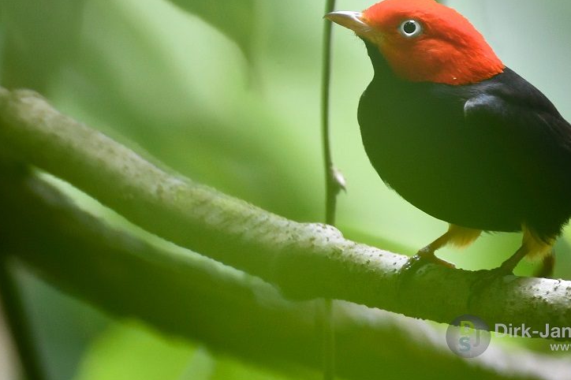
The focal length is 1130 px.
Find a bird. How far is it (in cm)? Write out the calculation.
Position in the image: (469, 134)
Endpoints: (353, 11), (559, 233)
Apparent size = √((559 - 353)² + (233 - 11)²) = 303 px
Actual size ≈ 7.6 cm
Distance = focal length × actual size / apparent size = 1130 × 7.6 / 303 = 28.3 cm
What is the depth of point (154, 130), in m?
0.292
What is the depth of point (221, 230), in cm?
27.4
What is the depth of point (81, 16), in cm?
30.4
